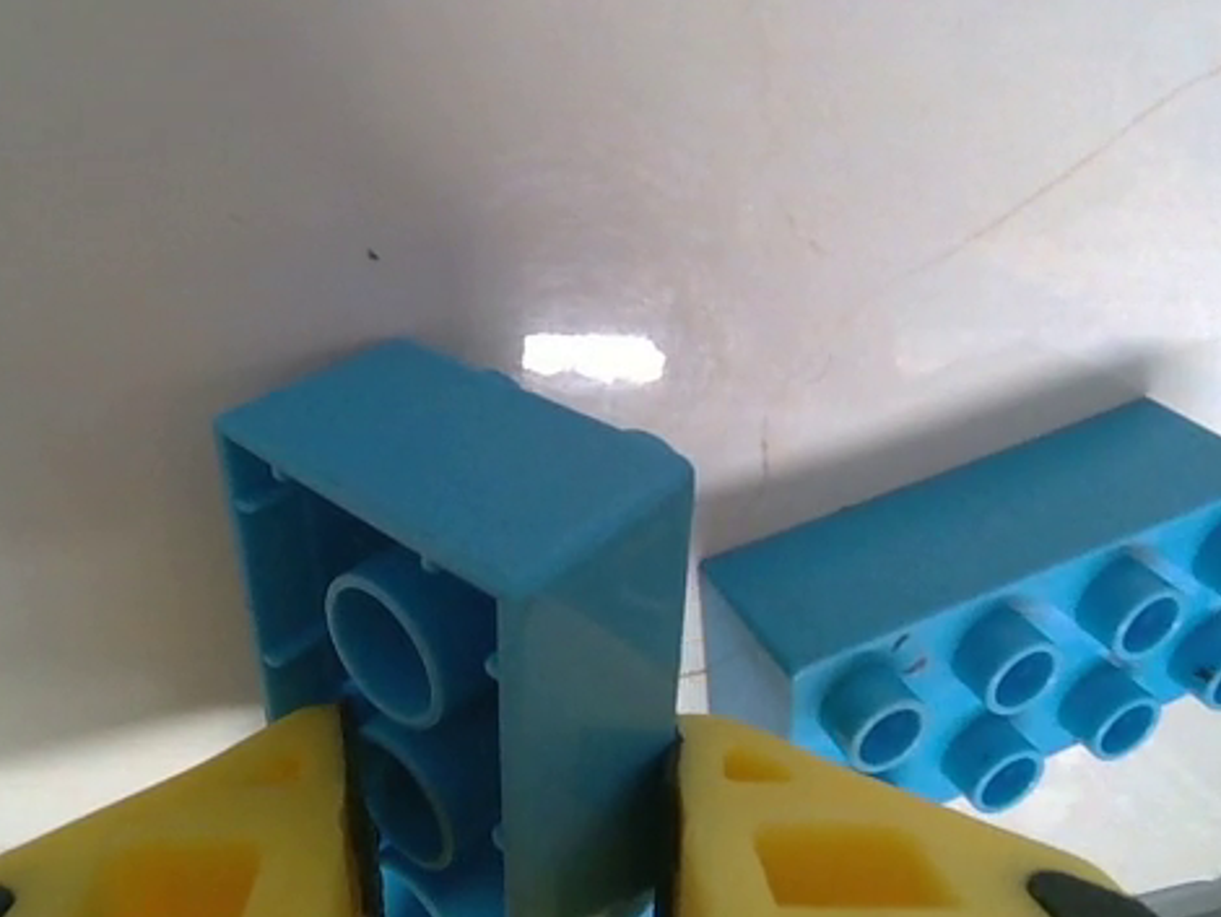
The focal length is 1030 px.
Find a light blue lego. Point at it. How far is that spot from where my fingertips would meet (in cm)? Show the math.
Where the fingertips would meet: pixel (517, 770), depth ≈ 9.4 cm
Light blue lego: pixel (1014, 606), depth ≈ 10.4 cm
Forward = object depth - fingertip depth = 10.4 - 9.4 = 1.0 cm
Right of the fingertips ≈ 5.1 cm
Down from the fingertips ≈ -1.3 cm
Total distance = sqrt(forward^2 + right^2 + down^2) = sqrt(1.0^2 + 5.1^2 + (-1.3)^2) = 5.4 cm
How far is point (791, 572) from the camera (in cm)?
10.9
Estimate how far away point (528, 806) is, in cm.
7.0
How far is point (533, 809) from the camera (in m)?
0.070
